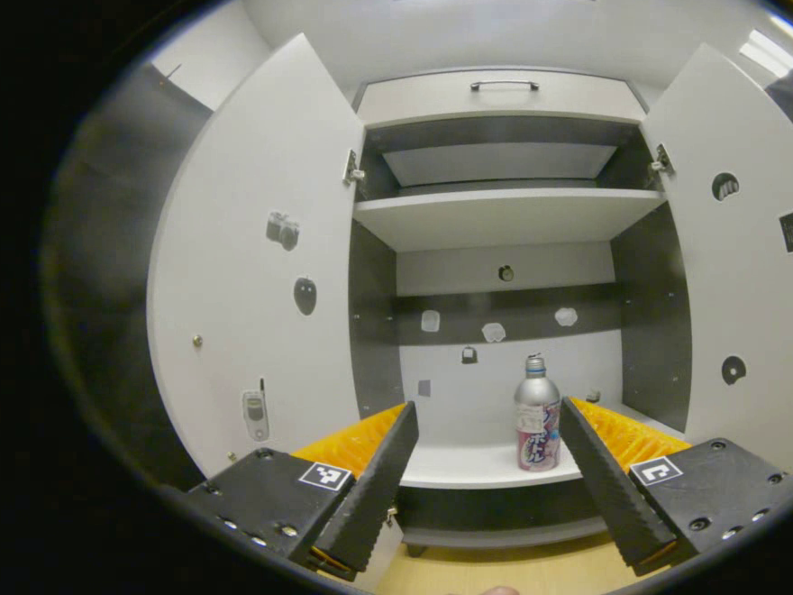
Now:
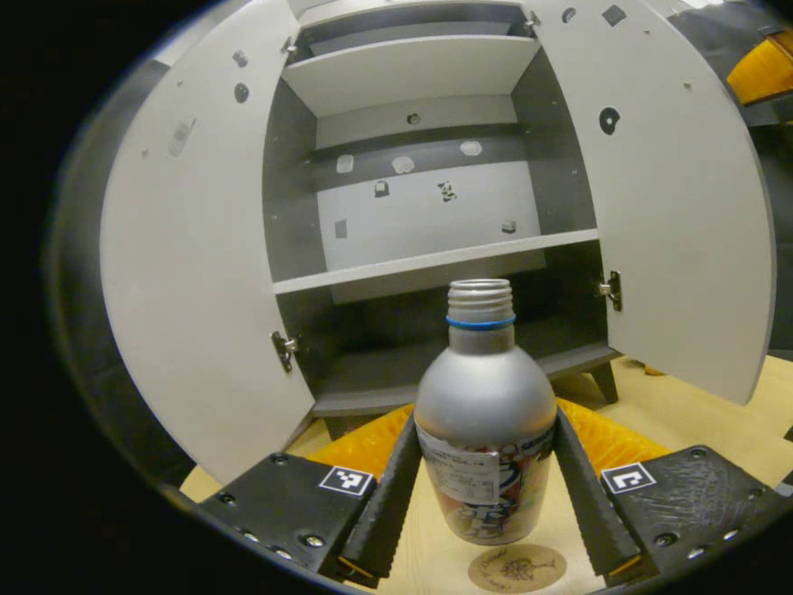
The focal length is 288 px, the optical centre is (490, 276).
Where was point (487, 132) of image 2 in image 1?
[584, 296]
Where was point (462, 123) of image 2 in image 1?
[558, 284]
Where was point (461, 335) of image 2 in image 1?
moved
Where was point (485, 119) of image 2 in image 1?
[582, 278]
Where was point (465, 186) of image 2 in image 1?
[557, 357]
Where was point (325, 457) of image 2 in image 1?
on the gripper
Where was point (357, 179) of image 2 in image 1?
[443, 341]
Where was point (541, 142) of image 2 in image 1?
[643, 323]
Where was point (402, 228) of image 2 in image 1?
[487, 396]
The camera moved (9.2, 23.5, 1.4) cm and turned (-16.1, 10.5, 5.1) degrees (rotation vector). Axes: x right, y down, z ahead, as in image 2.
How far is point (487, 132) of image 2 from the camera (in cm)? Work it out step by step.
Match in image 1: (584, 296)
Lens distortion: too large to triangulate
Depth by eye ~ 58.0 cm
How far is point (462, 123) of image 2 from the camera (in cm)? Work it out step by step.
Match in image 1: (558, 284)
Lens distortion: too large to triangulate
Depth by eye ~ 56.7 cm
